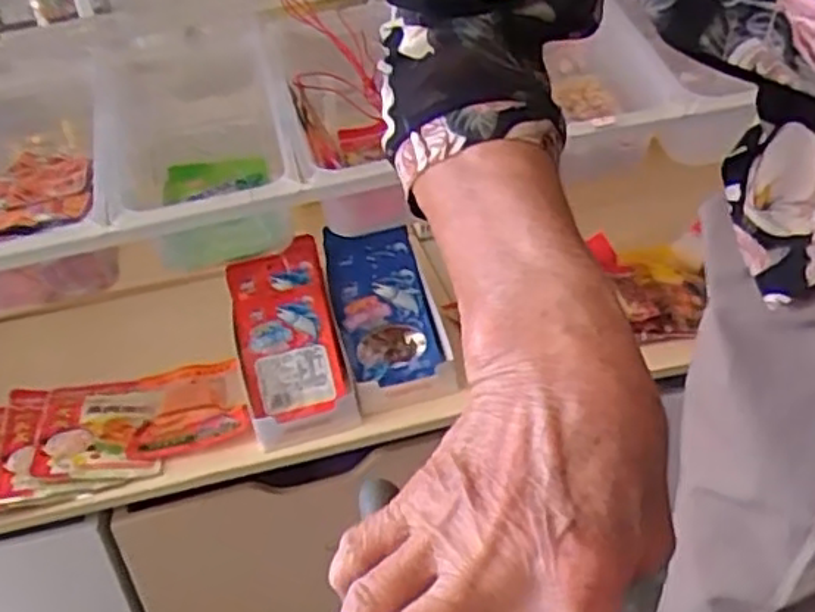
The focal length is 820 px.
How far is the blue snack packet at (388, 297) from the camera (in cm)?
107.7
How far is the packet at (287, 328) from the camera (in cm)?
102.6
